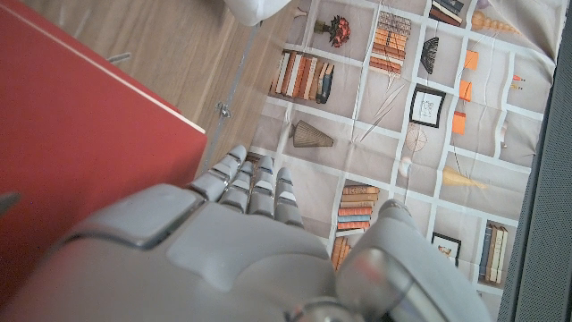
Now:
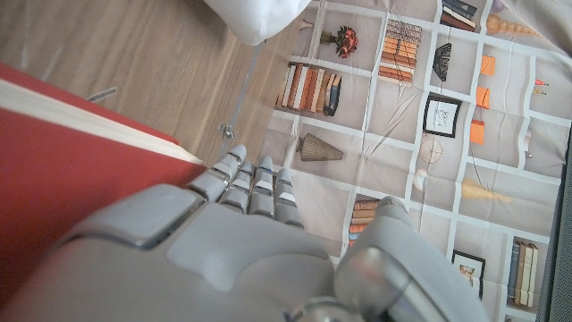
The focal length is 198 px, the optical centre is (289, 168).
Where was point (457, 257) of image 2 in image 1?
[436, 238]
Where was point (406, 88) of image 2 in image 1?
[395, 79]
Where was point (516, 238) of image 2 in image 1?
[489, 221]
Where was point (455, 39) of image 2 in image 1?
[442, 33]
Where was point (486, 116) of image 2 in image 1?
[468, 108]
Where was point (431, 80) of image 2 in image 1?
[418, 72]
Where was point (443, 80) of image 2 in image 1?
[430, 72]
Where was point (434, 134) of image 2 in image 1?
[420, 124]
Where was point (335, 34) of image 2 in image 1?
[329, 23]
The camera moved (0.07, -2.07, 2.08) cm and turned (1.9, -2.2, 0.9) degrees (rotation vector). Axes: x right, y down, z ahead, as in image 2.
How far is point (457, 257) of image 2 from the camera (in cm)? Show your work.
Same point in image 1: (436, 238)
Lens distortion: small, but non-square pixels can throw off triangulation
Depth by eye ≈ 55.3 cm
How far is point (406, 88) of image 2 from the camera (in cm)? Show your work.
Same point in image 1: (395, 79)
Lens distortion: small, but non-square pixels can throw off triangulation
Depth by eye ≈ 58.5 cm
